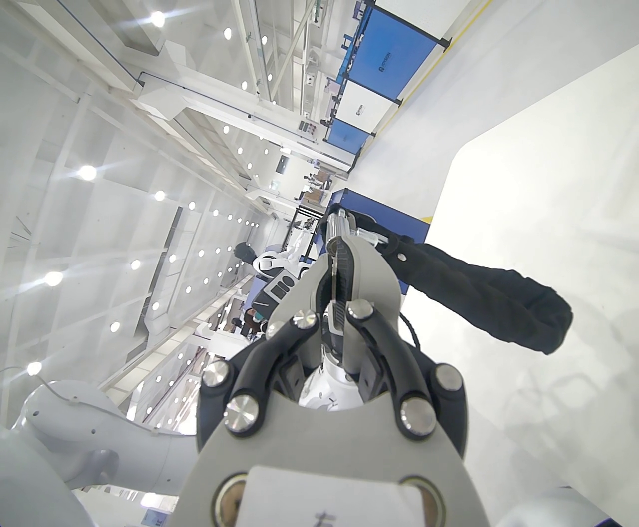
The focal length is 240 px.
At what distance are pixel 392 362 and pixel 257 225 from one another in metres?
6.390

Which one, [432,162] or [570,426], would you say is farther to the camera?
[432,162]

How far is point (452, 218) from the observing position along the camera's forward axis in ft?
2.005

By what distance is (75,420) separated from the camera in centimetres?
28.6

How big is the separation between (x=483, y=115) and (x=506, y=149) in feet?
5.346

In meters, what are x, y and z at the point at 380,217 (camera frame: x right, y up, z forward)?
(0.286, 0.160, 1.149)

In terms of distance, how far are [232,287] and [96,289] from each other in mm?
2942

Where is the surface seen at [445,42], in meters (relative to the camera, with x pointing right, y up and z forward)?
(1.463, 2.461, 2.707)

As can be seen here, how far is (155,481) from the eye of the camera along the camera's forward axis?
318mm

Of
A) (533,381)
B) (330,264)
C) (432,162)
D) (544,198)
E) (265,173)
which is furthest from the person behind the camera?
(265,173)

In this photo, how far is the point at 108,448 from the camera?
0.967 feet

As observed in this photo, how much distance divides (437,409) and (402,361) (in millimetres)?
15

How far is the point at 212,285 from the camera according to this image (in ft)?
19.991

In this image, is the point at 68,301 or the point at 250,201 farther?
the point at 250,201

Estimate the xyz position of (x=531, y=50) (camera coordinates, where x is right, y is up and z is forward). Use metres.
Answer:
(1.344, 1.282, 1.410)

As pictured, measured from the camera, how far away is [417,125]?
2953mm

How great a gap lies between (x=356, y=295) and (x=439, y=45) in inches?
157.49

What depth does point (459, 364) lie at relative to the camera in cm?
41.1

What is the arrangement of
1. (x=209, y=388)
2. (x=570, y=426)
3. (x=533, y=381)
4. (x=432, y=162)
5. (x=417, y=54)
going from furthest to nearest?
1. (x=417, y=54)
2. (x=432, y=162)
3. (x=533, y=381)
4. (x=570, y=426)
5. (x=209, y=388)

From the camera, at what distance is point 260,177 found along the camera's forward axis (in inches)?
234.16

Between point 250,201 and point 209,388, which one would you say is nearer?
point 209,388

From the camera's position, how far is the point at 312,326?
0.269ft

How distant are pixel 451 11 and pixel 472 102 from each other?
1465mm
